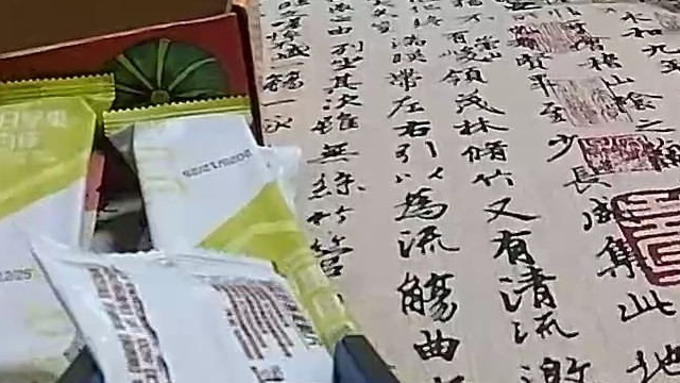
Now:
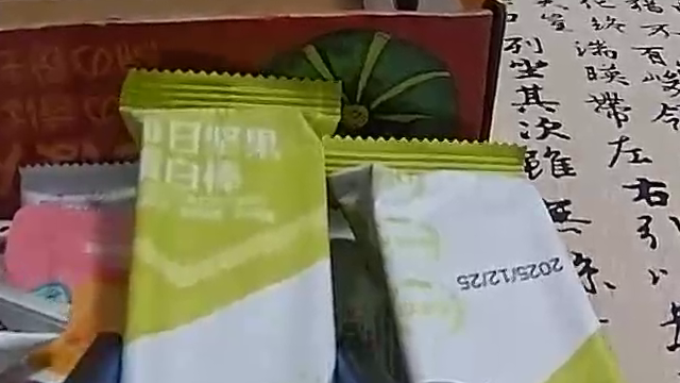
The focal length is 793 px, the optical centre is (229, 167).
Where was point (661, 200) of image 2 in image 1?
[422, 132]
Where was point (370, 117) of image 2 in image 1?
[170, 97]
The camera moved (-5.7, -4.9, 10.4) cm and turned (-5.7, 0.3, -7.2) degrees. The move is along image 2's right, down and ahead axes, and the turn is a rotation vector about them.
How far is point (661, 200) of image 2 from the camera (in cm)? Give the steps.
In image 1: (422, 132)
Lens distortion: too large to triangulate
Estimated depth ≈ 23.3 cm
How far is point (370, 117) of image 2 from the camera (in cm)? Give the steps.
In image 1: (170, 97)
Lens distortion: small
With the camera's turn undone = (170, 97) rotated by (5.7, -0.3, 7.2) degrees = (179, 9)
Parallax in x = 179 − 370 = -191 px
Pixels from centre = 179 − 229 = -50 px
Depth = (focal length × move right − pixels from centre × move ahead) ÷ parallax = (793 × (-5.7) − (-50) × 10.4) ÷ (-191) = (-4520.1 − (-520)) ÷ (-191) = -4000.1 ÷ (-191) = 20.9 cm
